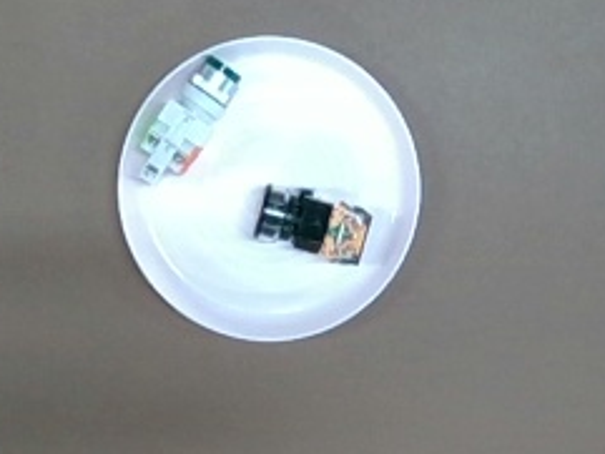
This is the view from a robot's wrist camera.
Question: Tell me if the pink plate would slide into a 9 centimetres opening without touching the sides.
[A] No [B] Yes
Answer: [A] No

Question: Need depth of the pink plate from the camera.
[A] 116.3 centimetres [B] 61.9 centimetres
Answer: [B] 61.9 centimetres

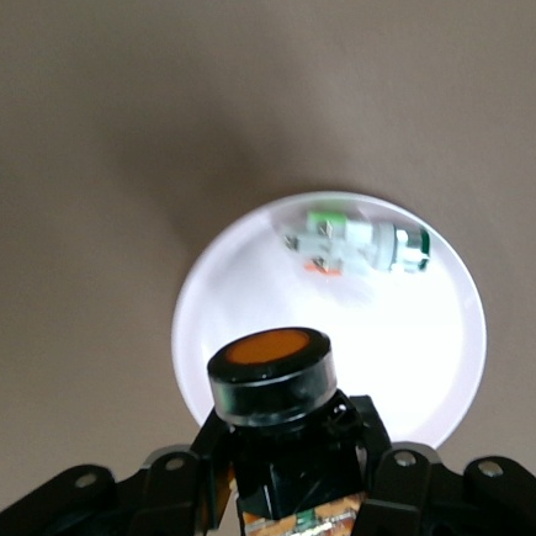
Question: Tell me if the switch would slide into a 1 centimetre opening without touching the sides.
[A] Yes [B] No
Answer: [B] No

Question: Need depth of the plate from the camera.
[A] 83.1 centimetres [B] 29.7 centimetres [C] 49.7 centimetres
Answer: [B] 29.7 centimetres

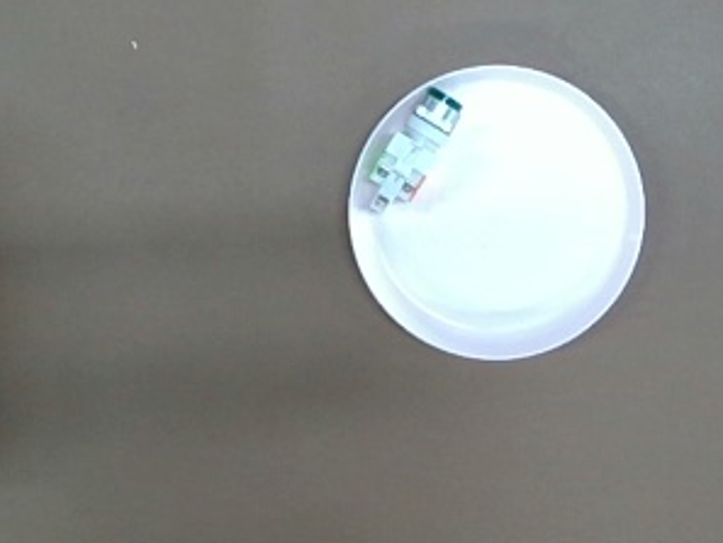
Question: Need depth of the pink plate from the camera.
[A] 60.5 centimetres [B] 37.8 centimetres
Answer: [A] 60.5 centimetres

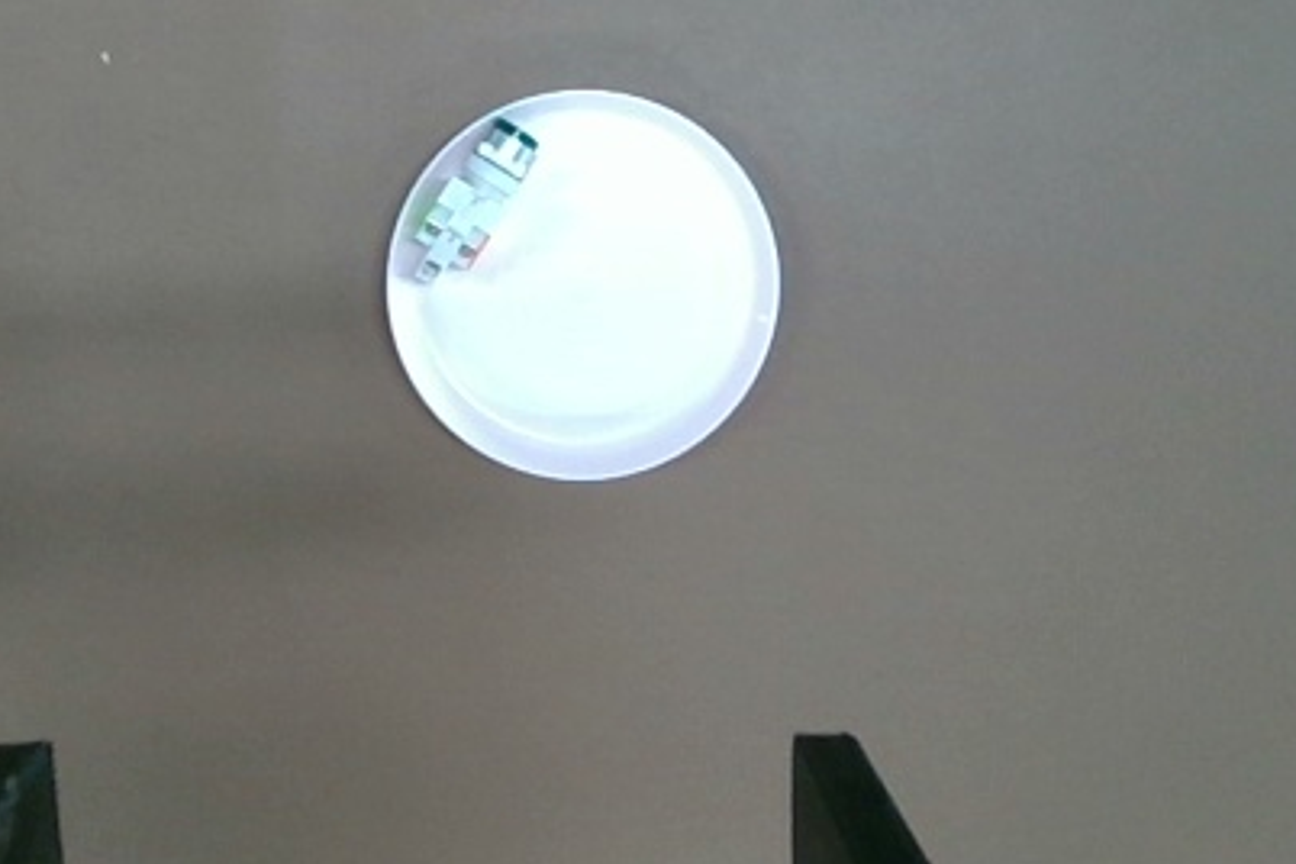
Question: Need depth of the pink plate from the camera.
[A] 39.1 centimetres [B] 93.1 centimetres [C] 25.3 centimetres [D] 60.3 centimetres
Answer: [D] 60.3 centimetres

